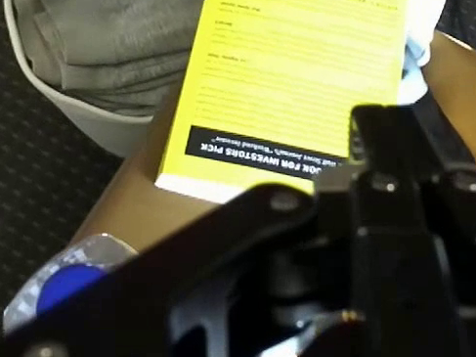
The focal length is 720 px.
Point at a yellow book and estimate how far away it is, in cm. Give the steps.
Location: (297, 51)
Edge pixels: (195, 38), (396, 91)
Size in the image = sqrt((396 - 195)^2 + (91 - 38)^2) = 208 px
Real size: about 13.6 cm
Distance from the camera = focal length * real size / size in the image = 720 * 13.6 / 208 = 47.1 cm
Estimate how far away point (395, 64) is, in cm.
47.5
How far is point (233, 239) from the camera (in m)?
0.11
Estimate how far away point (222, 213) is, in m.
0.12
